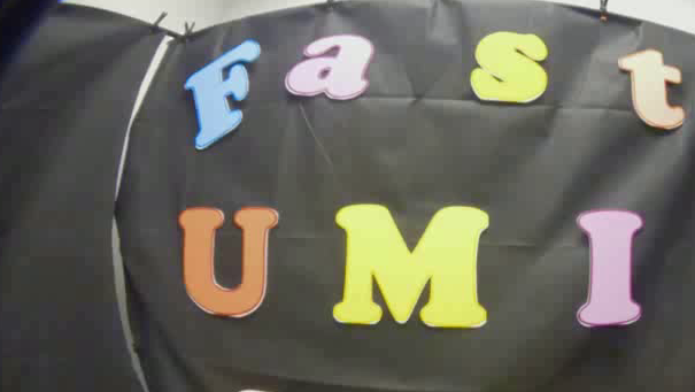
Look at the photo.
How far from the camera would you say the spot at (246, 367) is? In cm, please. 86.9 centimetres
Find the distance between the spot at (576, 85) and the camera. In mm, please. 776 millimetres
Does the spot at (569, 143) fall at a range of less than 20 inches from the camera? no
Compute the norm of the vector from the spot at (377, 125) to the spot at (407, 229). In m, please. 0.302 metres
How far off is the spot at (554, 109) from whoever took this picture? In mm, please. 779 millimetres
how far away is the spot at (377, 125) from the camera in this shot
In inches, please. 35.7 inches
